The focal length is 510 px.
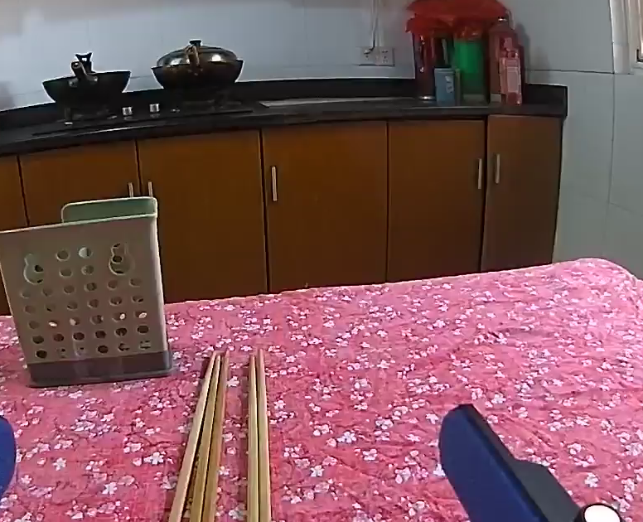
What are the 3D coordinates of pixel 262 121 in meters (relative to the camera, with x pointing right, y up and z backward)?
(-0.167, 0.412, -1.465)

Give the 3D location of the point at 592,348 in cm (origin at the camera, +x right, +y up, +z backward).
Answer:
(26.4, -8.1, -43.9)

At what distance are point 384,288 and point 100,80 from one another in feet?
4.238

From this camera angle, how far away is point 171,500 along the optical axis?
26.6cm

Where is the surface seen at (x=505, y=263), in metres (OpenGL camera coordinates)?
(0.701, -0.009, -1.858)

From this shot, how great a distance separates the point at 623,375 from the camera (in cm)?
38.7

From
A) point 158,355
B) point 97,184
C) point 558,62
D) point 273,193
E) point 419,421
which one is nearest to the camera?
point 419,421

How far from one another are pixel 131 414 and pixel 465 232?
5.182 ft

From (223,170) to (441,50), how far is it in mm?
1103

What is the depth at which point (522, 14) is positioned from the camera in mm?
1833

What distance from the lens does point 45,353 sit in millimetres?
365

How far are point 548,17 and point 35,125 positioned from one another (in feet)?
6.504

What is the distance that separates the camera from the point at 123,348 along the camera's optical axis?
15.10 inches

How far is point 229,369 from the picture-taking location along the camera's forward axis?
40.9 centimetres

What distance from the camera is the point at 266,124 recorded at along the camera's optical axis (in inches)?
57.99

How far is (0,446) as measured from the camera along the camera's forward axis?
0.091 meters

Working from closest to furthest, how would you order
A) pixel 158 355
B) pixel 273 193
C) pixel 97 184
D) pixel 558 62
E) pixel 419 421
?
pixel 419 421, pixel 158 355, pixel 97 184, pixel 273 193, pixel 558 62

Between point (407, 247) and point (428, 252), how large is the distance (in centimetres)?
8.9

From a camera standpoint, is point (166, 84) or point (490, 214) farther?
point (490, 214)

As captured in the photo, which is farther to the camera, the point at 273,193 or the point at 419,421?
the point at 273,193

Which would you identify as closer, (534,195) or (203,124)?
(203,124)

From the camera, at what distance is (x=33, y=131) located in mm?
1460

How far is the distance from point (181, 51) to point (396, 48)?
37.76 inches
